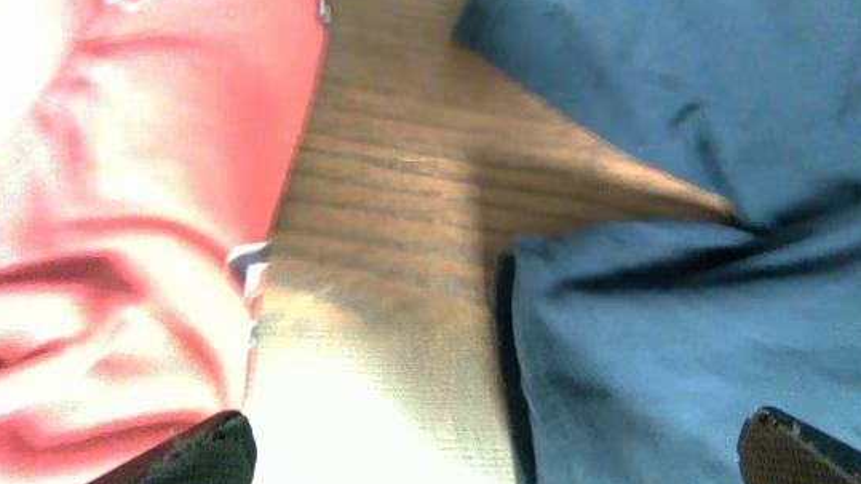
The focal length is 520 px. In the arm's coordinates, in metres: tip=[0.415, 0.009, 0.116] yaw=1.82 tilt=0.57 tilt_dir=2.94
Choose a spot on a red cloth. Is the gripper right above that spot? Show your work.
Red cloth: pixel (149, 85)
Where the gripper would land: (414, 346)
Gap right in the image ~ -0.093 m
Gap up in the image ~ 0.092 m
Image right, in the arm's axes = (cos(yaw), sin(yaw)) = (cos(1.82), sin(1.82)) = (-0.247, 0.969)
Image up, in the arm's axes = (-sin(yaw), cos(yaw)) = (-0.969, -0.247)
Move = gap right * image right + gap up * image up = -0.093 * (-0.247, 0.969) + 0.092 * (-0.969, -0.247) = (-0.066, -0.113) m
Target = tip + move = (0.415, 0.009) + (-0.066, -0.113) = (0.349, -0.104) m
Length of the move = sqrt((-0.066)**2 + (-0.113)**2) = 0.131 m
Lined up (within 0.02 m)? 0.131 >= 0.02, so no
